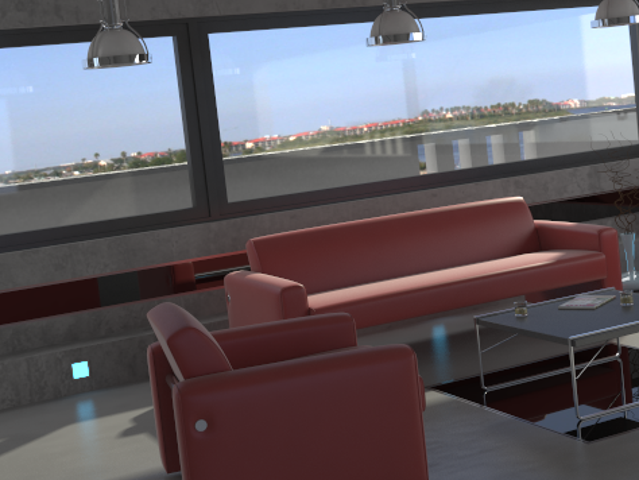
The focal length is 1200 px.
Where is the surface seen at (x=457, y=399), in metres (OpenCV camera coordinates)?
(0.79, 0.91, 6.79)

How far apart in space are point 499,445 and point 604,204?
488 centimetres

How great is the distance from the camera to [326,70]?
9282 mm

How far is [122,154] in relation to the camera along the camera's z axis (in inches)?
342

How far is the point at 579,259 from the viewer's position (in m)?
8.13

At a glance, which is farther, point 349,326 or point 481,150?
point 481,150

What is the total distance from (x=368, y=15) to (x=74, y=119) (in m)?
2.42

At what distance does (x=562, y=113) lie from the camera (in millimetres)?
10204

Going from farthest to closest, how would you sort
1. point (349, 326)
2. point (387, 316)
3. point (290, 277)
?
point (290, 277)
point (387, 316)
point (349, 326)

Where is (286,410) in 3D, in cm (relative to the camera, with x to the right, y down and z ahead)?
(-13, 71, 503)

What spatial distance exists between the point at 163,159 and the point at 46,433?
2.38 meters

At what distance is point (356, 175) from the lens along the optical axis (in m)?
9.43

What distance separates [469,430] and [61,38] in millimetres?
4146

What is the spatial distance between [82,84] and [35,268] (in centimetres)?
133

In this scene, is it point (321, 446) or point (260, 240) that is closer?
point (321, 446)

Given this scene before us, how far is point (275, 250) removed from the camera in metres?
8.17

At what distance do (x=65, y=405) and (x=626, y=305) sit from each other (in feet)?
11.9

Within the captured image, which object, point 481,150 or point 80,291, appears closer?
point 80,291

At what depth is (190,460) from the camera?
195 inches

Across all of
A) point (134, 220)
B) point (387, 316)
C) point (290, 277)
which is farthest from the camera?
point (134, 220)

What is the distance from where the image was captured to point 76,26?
841 centimetres

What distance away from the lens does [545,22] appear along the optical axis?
33.1ft

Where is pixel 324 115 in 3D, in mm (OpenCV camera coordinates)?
(39, -971, 9293)
